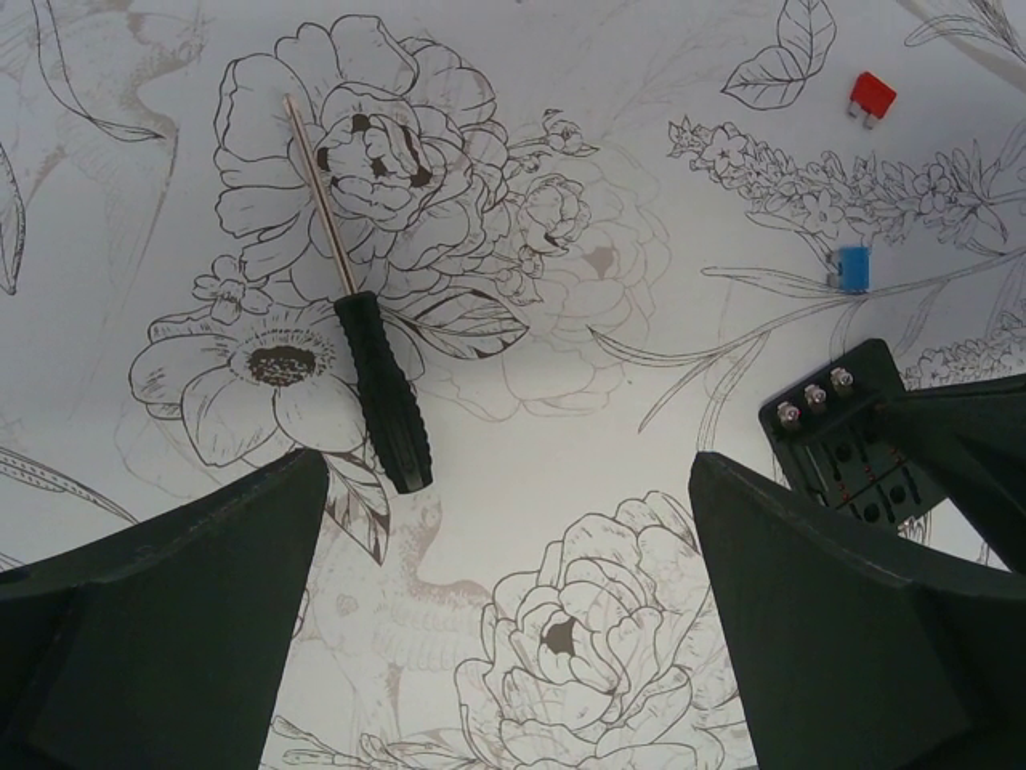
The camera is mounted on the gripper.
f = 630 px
Need depth of the black-handled screwdriver located at (x=396, y=432) from the camera. Answer in inches. Use a full sentence. Looking through the camera, the black-handled screwdriver located at (x=396, y=432) is about 8.8 inches away.
I'm about to grab the red fuse located at (x=874, y=97). How wide is it? Answer in inches. Tell me briefly. The red fuse located at (x=874, y=97) is roughly 0.7 inches across.
Find the distance between the red fuse located at (x=874, y=97) and the camera. Answer in inches. Use a full sentence. Seen from the camera, the red fuse located at (x=874, y=97) lies at a depth of 10.8 inches.
What distance separates the blue fuse located at (x=850, y=260) from the camera? Answer in inches. Use a full sentence. The blue fuse located at (x=850, y=260) sits 10.9 inches from the camera.
